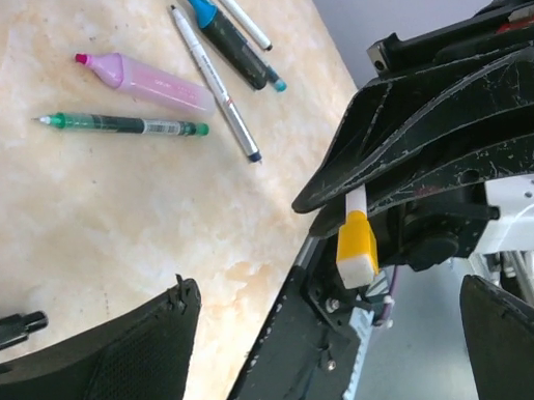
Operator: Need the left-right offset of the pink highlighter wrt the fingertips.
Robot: Approximately 12.6 centimetres left.
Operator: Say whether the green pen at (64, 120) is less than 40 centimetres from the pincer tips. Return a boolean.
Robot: true
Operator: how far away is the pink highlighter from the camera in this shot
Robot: The depth is 27.4 centimetres.
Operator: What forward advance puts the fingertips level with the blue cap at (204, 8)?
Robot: Still 27.9 centimetres.
